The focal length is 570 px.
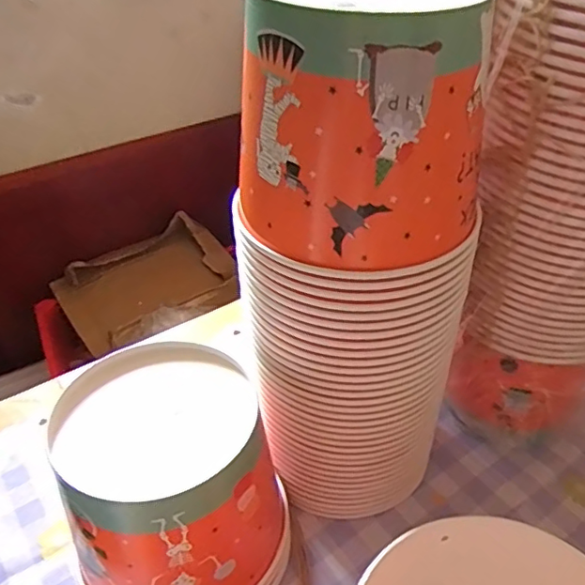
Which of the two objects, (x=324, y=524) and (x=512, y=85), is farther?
(x=324, y=524)

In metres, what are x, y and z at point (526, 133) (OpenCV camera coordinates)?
(0.148, -0.100, 0.358)

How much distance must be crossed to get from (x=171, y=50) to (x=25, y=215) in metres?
0.453

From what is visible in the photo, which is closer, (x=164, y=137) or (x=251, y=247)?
(x=251, y=247)

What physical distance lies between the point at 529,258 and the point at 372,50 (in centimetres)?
20.5

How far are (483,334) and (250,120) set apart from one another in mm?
255

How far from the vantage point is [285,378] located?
1.387 ft

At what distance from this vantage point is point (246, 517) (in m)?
0.371

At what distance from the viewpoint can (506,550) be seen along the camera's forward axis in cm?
33.6

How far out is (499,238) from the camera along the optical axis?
1.331 feet

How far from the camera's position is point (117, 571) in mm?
359

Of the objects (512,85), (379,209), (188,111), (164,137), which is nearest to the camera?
(379,209)

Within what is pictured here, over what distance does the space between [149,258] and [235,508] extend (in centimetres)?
81.3

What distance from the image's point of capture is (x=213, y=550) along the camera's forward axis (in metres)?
0.360

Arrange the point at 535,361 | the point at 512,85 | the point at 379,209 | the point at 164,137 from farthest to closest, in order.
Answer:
the point at 164,137
the point at 535,361
the point at 512,85
the point at 379,209

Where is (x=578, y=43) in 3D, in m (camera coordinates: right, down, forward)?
(0.159, -0.138, 0.315)

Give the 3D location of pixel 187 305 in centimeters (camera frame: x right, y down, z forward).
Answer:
(-17.4, 2.2, 96.3)

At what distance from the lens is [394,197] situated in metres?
0.307

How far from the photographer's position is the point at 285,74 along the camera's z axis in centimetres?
29.2

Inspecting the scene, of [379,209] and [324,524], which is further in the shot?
[324,524]

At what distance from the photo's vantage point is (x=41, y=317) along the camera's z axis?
1058mm

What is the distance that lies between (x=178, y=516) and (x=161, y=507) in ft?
0.048
